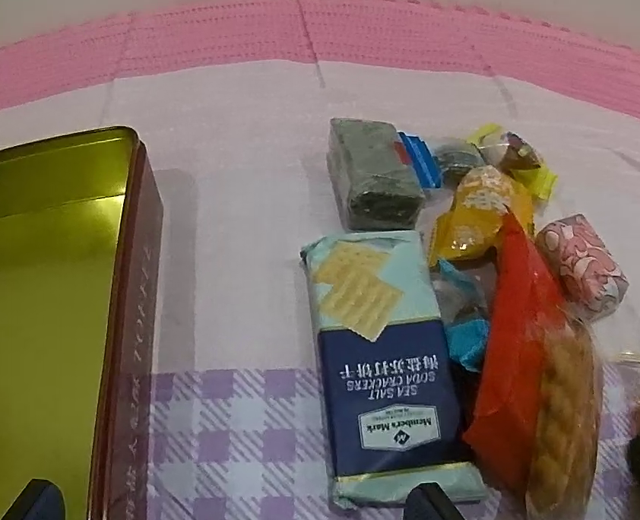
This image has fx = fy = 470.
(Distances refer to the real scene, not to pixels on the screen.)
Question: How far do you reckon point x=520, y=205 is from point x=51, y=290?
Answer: 23.9 centimetres.

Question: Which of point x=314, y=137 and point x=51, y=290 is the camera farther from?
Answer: Point x=314, y=137.

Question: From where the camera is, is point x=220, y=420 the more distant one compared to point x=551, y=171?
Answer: No.

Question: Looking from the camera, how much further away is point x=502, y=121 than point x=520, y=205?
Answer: 8.7 centimetres.

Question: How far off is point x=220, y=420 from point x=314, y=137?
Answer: 17.9 centimetres.

